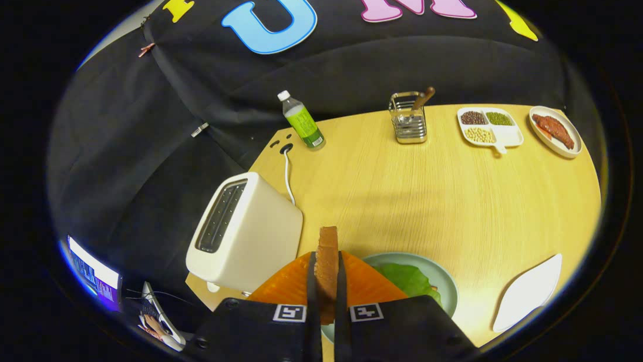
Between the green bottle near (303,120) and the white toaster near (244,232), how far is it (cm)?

37.3cm

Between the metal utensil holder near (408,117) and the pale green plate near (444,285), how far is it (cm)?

36.9cm

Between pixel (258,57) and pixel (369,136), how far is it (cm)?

51.7cm

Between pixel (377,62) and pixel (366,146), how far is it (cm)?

30.3cm

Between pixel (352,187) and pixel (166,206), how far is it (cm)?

84.5cm

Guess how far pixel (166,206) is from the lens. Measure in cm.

67.7cm

